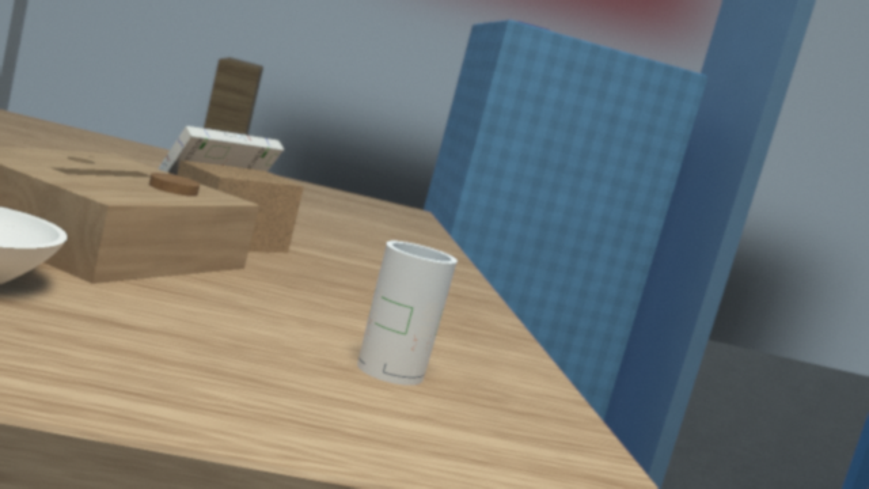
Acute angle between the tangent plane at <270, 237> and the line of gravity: 0 deg
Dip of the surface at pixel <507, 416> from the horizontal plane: 0 deg
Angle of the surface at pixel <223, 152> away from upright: 31 deg
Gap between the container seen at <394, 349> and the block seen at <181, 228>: 0.144 meters
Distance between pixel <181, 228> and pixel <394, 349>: 0.172 meters
